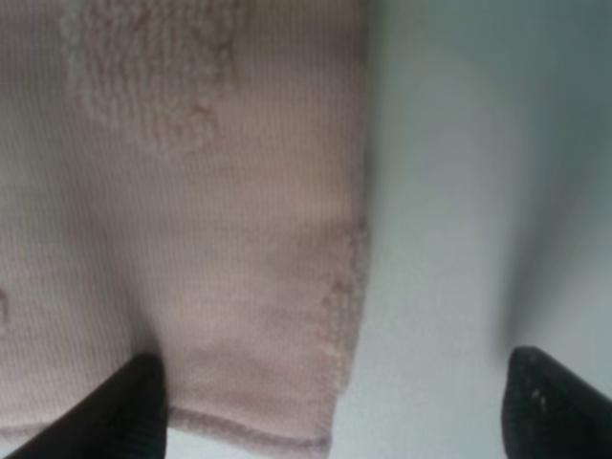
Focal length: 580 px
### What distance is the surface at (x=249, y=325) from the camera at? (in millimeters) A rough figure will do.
116 mm

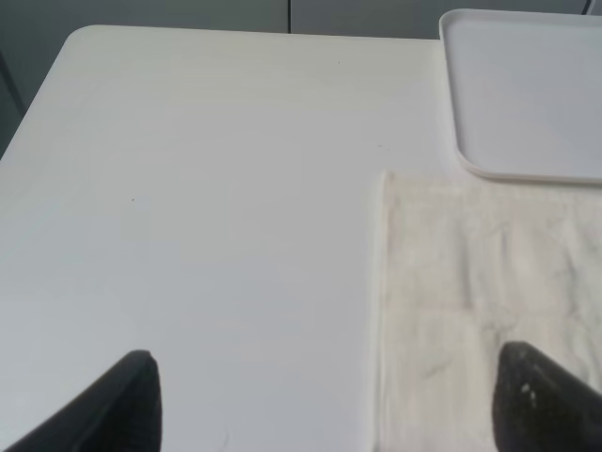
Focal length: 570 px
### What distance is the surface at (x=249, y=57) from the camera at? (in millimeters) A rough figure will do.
632 mm

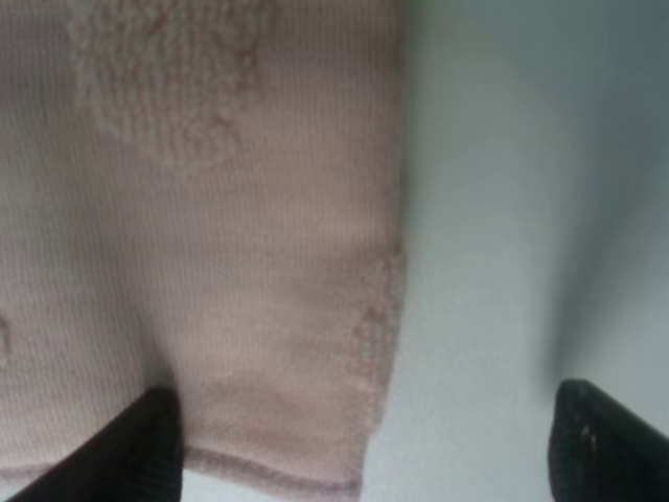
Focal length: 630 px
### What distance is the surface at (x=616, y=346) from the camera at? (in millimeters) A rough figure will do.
124 mm

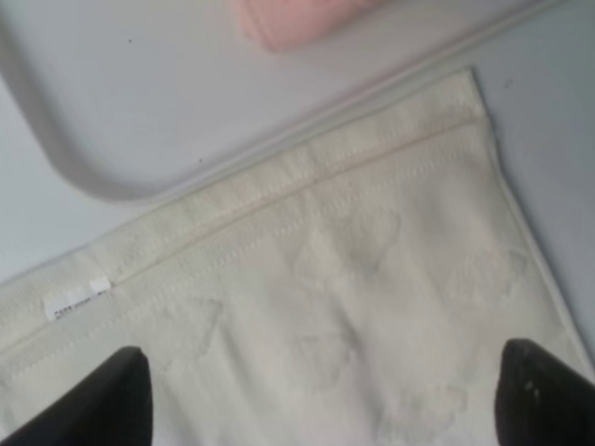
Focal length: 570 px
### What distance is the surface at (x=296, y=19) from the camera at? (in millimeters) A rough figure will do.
244 mm

